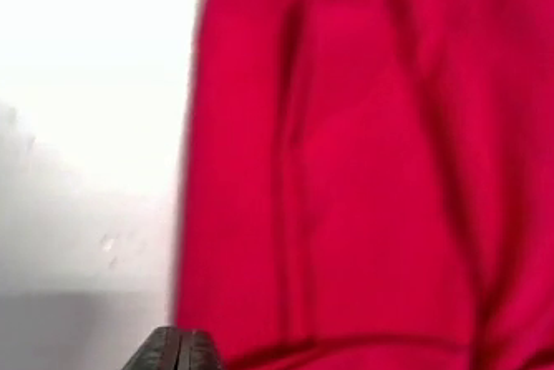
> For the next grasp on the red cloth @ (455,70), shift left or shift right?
It's right for the red cloth @ (455,70).
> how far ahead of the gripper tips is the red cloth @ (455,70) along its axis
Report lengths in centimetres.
I'd say 9.1 centimetres.
